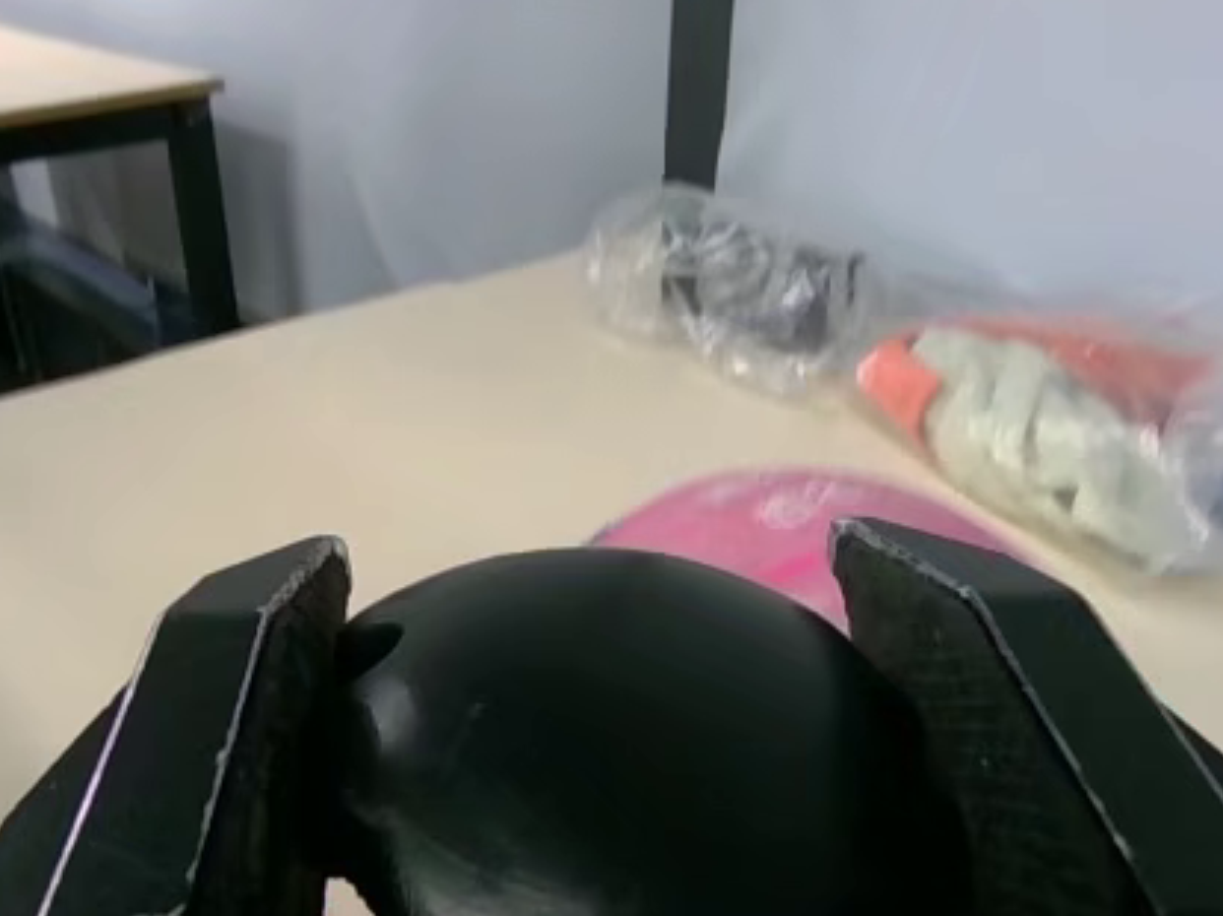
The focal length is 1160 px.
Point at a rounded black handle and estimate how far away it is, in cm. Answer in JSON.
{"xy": [598, 787], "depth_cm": 7.1}
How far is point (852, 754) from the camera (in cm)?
7.6
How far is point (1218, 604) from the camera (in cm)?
52.2
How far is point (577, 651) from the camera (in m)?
0.079
